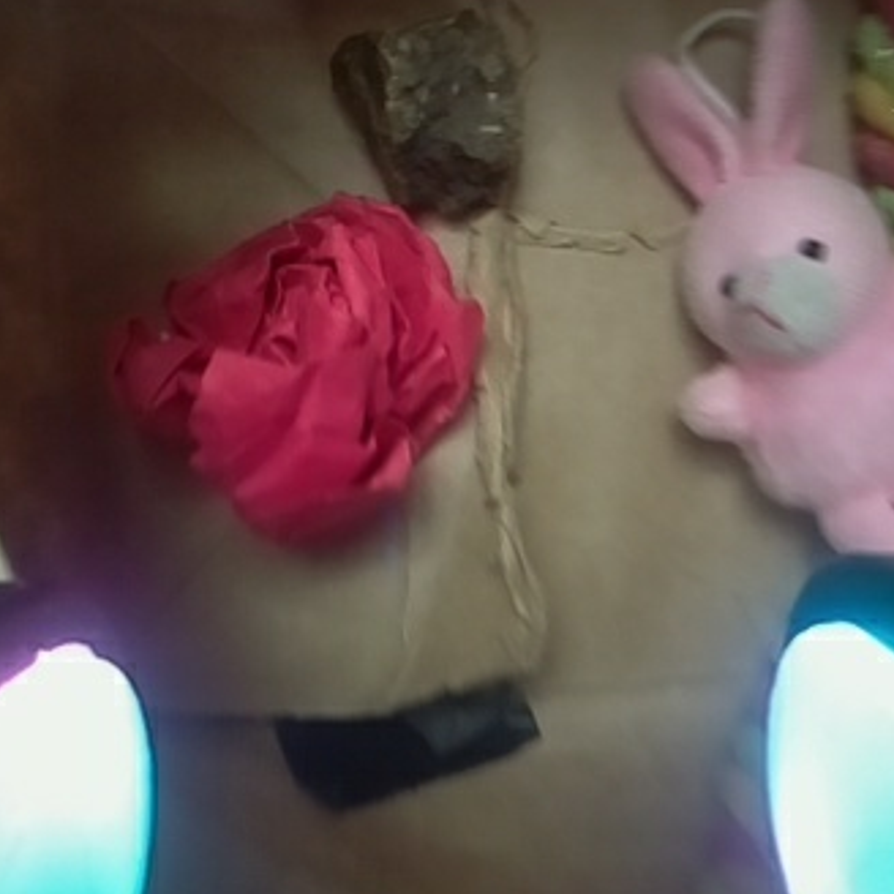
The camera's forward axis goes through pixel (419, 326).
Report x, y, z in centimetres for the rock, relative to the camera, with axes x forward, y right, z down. (15.0, 0.3, -3.5)
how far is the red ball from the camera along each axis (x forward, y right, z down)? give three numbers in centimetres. (13.2, -1.7, 0.5)
